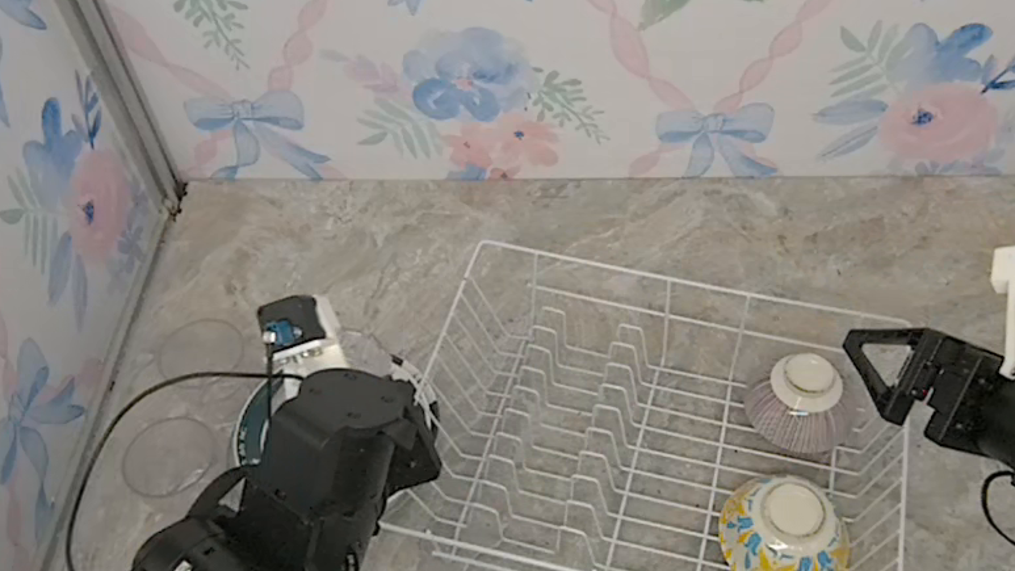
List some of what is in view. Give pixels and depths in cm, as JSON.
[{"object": "yellow blue patterned bowl", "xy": [784, 537], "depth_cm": 85.5}]
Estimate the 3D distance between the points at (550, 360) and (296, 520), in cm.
54.4
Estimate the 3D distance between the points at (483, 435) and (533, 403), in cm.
6.2
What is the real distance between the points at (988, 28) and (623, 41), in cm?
40.7
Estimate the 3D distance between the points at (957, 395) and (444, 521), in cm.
50.9
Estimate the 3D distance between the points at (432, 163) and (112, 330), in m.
0.426
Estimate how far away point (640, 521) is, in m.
0.927
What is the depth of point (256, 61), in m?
1.120
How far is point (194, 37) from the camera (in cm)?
109.5
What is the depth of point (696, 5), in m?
1.065
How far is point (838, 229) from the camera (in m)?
1.187
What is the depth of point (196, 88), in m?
1.147
